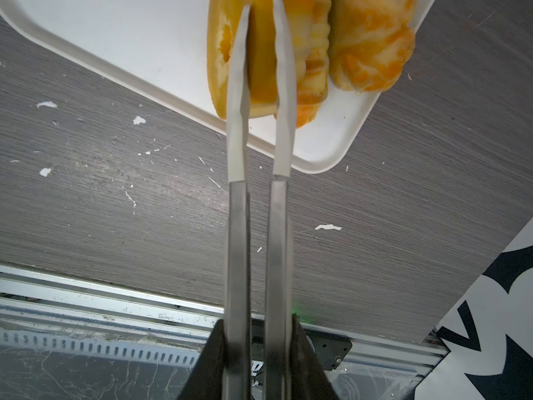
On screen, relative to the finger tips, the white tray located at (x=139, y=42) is higher.
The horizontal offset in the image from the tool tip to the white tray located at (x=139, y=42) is 93 mm to the left.
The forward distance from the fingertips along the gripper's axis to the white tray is 158 mm.
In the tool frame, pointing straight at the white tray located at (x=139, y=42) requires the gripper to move up.
